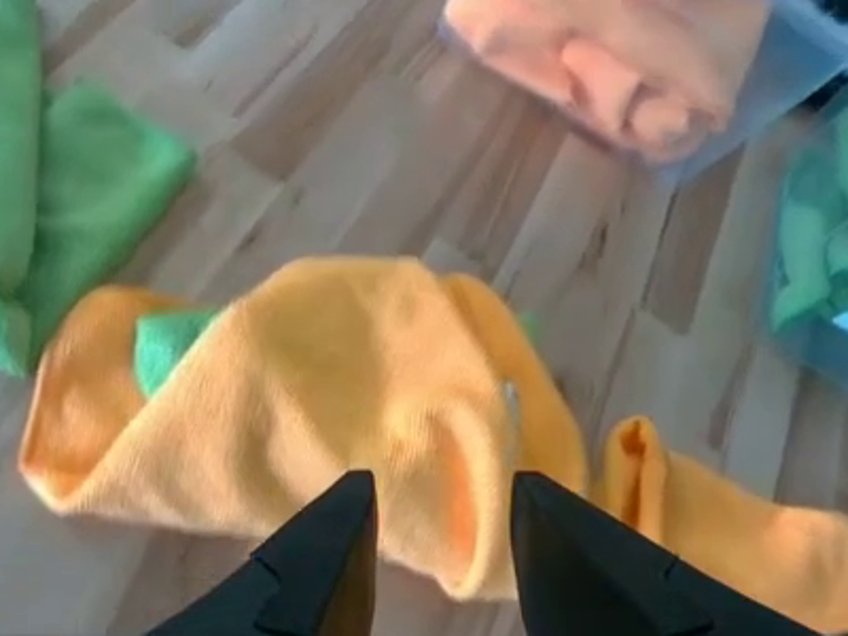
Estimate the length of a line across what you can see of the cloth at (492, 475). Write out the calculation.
Physical size ≈ 13.0 cm
Endpoints: (466, 598), (524, 331)
Size in pixels = √((524 − 466)² + (598 − 331)²) = 273 px
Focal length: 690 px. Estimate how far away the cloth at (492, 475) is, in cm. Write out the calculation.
Distance = focal length × physical size / size in pixels = 690 × 13.0 / 273 = 32.9 cm
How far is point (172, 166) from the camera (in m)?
0.359
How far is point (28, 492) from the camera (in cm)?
29.2
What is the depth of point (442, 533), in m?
0.294
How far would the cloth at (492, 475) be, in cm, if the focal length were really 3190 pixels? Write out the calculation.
Distance = focal length × physical size / size in pixels = 3190 × 13.0 / 273 = 151.9 cm
